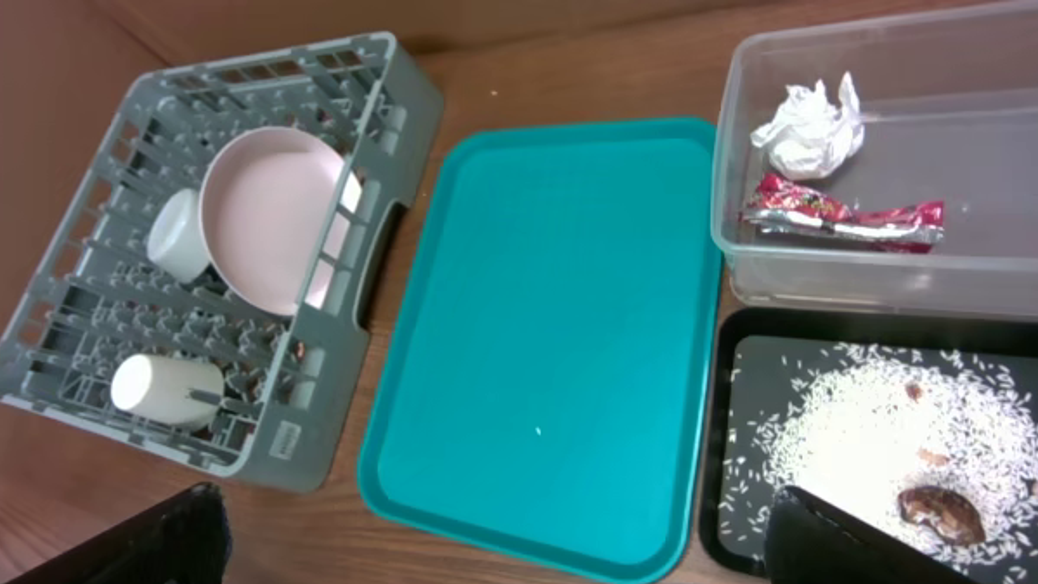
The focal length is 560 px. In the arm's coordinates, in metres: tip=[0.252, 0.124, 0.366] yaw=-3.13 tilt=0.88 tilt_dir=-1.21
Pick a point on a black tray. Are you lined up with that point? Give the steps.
Black tray: pixel (993, 338)
Going straight down, the gripper lands at: (686, 534)
Gap right in the picture ≈ 0.209 m
Gap up in the picture ≈ 0.122 m
Picture right, in the arm's axes = (cos(yaw), sin(yaw)) = (cos(-3.13), sin(-3.13)) = (-1.000, -0.012)
Picture up, in the arm's axes = (-sin(yaw), cos(yaw)) = (0.012, -1.000)
Move = gap right · picture right + gap up · picture up = 0.209 · (-1.000, -0.012) + 0.122 · (0.012, -1.000) = (-0.208, -0.125) m
Target = tip + move = (0.252, 0.124) + (-0.208, -0.125) = (0.044, -0.001) m
Distance to move = √((-0.208)² + (-0.125)²) = 0.243 m
Lined up (within 0.02 m)? 0.243 ≥ 0.02, so no
